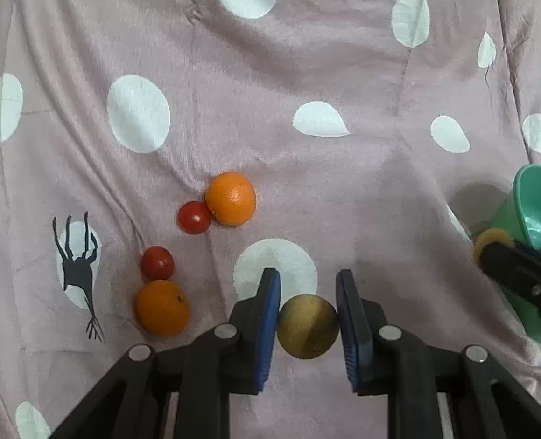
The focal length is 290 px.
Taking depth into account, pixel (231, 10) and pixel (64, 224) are 9.3 inches apart.
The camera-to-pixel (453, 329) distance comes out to 7.2 inches.
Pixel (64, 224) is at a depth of 7.8 inches.
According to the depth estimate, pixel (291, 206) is 10.4 inches from the camera.
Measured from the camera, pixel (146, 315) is 6.9 inches away.
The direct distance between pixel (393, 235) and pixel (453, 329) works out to 4.0 inches.
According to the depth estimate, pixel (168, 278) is 8.8 inches from the camera.
